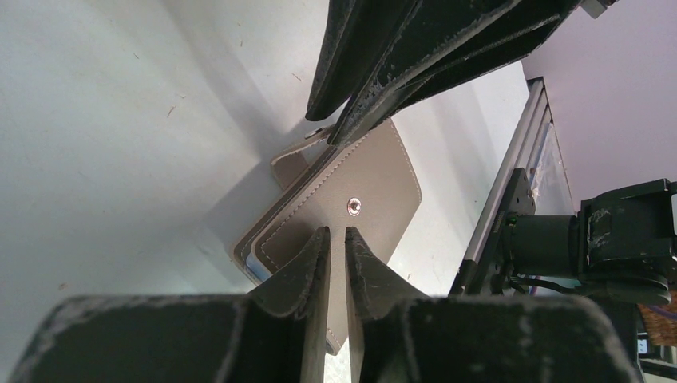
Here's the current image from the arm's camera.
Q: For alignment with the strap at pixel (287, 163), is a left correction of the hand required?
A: Yep.
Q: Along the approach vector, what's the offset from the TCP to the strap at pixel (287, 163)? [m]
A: Depth-wise, along the approach, the strap at pixel (287, 163) lies in front of the fingers by 0.038 metres.
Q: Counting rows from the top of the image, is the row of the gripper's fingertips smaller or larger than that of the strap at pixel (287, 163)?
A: The row number is larger for the gripper's fingertips.
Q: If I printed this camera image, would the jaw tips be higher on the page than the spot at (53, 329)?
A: Yep.
